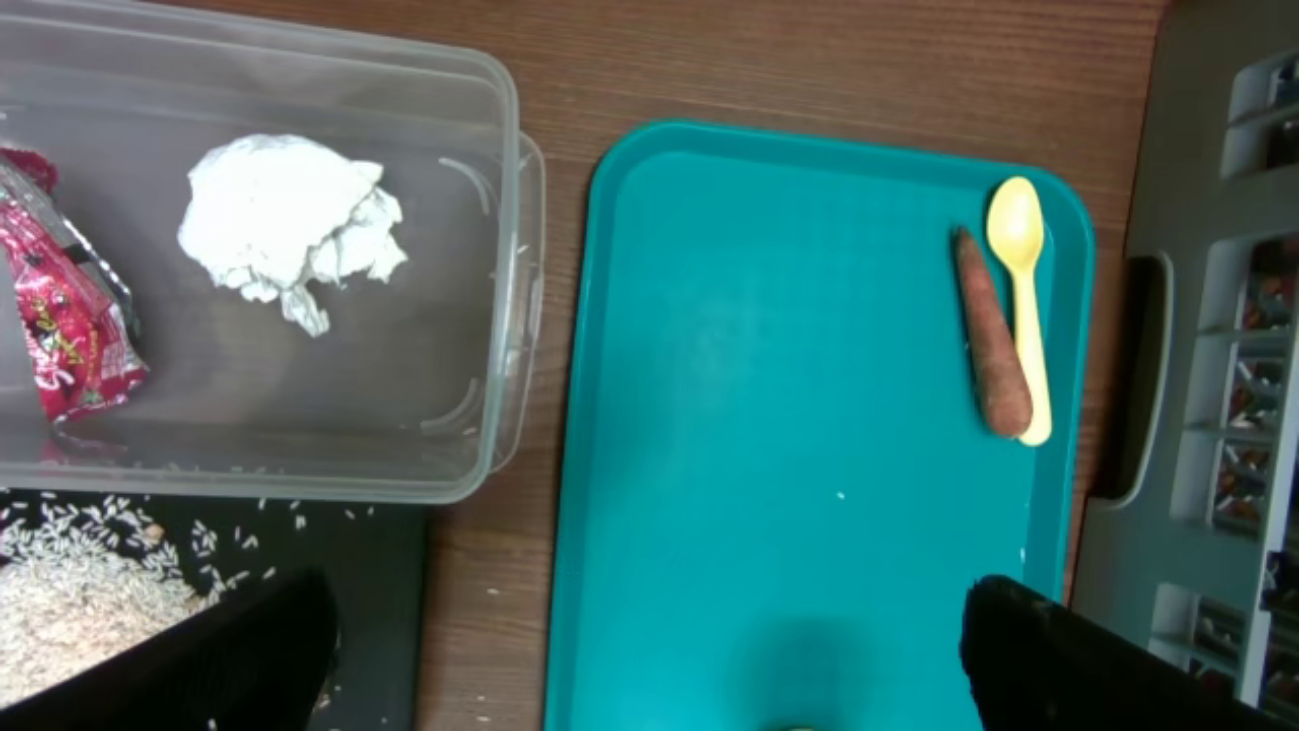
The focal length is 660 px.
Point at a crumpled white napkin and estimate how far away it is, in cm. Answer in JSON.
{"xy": [285, 220], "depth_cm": 31.1}
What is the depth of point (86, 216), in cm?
34.0
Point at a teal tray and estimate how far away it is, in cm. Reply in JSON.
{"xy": [790, 407], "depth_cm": 38.6}
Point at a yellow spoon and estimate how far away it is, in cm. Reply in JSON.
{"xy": [1026, 285], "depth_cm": 39.0}
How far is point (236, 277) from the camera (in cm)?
31.5
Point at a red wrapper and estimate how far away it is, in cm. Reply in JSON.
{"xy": [59, 305], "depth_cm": 30.5}
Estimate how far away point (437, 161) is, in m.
0.360
